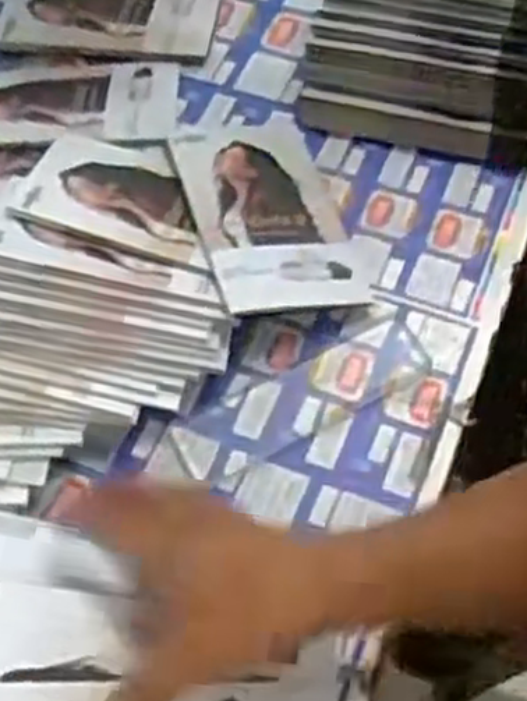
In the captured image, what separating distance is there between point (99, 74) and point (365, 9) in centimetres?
21.3

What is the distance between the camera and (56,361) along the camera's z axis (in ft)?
2.025

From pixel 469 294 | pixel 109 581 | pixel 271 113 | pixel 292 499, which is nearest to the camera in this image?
pixel 109 581

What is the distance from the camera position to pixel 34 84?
0.776 m

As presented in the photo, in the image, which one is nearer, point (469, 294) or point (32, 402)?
point (32, 402)

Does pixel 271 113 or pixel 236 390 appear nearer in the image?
pixel 236 390

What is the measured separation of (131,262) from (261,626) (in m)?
0.259

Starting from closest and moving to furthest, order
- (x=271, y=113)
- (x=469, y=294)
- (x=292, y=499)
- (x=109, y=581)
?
1. (x=109, y=581)
2. (x=292, y=499)
3. (x=469, y=294)
4. (x=271, y=113)

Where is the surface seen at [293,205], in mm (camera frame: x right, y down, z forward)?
(21, -101, 692)

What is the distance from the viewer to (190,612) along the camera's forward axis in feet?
1.577

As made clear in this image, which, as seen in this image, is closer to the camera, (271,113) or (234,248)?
(234,248)

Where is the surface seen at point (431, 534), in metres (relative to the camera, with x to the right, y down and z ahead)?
(0.078, 0.085, 0.480)

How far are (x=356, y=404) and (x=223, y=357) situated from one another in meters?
0.087

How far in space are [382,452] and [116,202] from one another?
0.242 metres

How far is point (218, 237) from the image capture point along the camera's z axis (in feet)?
2.169

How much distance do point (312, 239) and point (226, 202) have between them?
6.4 centimetres

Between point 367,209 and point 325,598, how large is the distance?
0.314m

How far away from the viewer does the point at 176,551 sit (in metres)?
0.493

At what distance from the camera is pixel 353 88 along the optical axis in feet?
2.381

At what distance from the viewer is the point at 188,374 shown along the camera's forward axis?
2.048ft

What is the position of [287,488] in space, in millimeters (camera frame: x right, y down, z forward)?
(15, 82, 615)

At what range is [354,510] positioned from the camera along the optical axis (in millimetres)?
607

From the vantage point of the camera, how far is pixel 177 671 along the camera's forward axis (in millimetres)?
483
